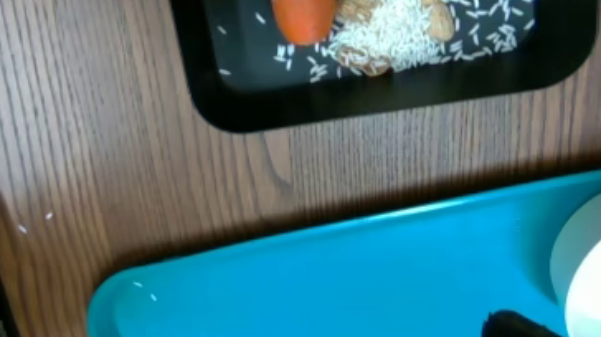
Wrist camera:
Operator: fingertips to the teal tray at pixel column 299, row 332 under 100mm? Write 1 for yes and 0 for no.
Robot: 0
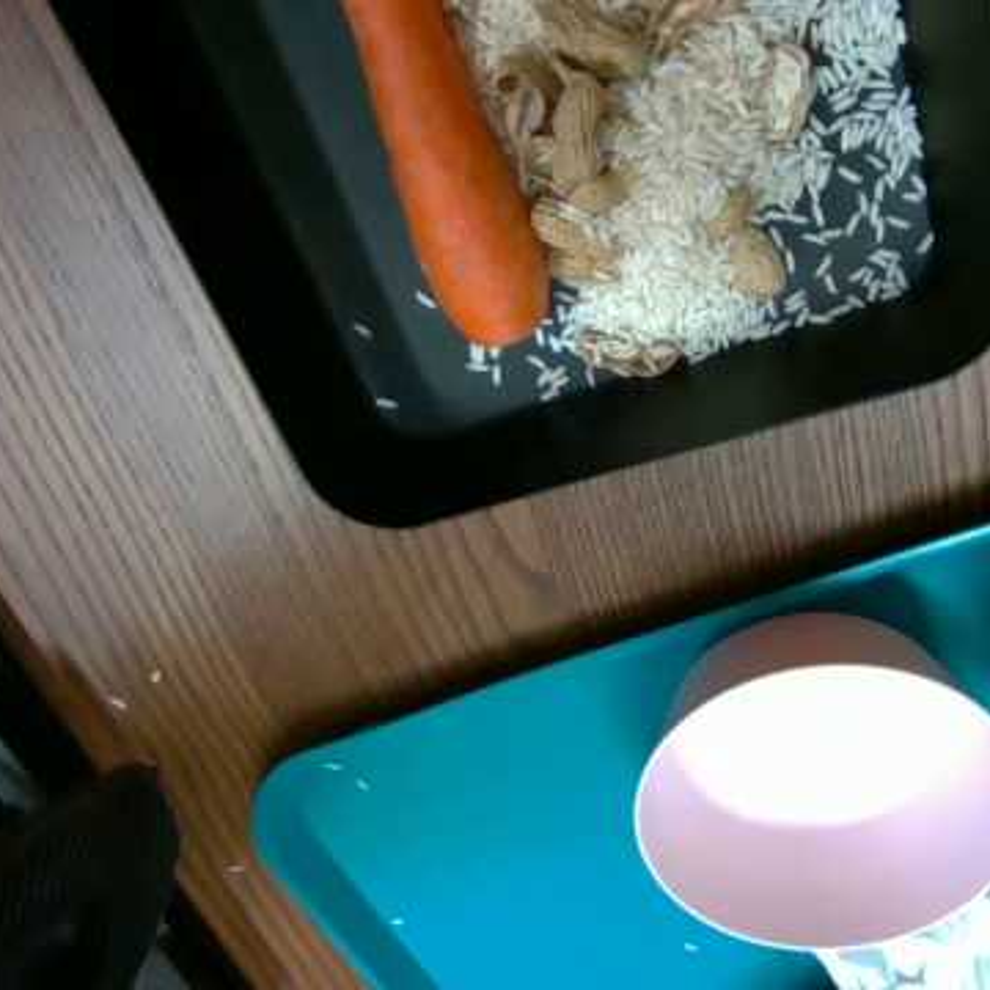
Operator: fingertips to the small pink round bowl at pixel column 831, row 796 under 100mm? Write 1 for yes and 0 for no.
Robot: 0
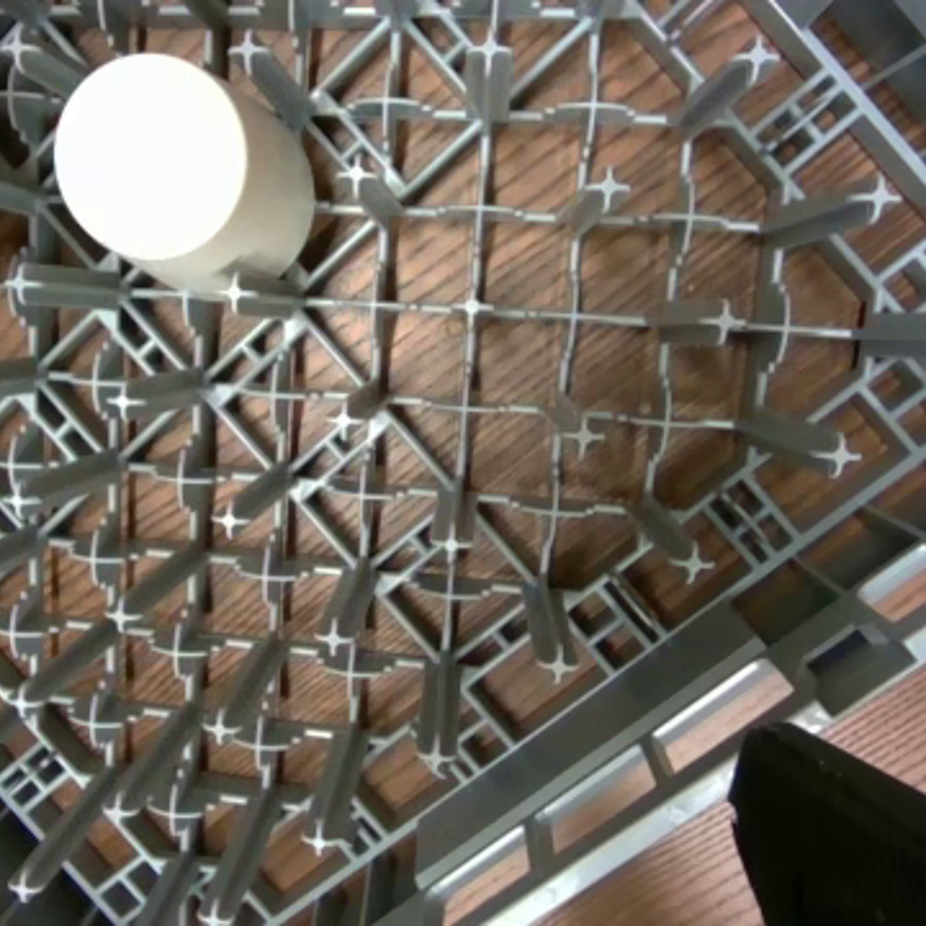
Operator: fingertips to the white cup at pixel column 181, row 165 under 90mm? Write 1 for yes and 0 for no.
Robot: 0
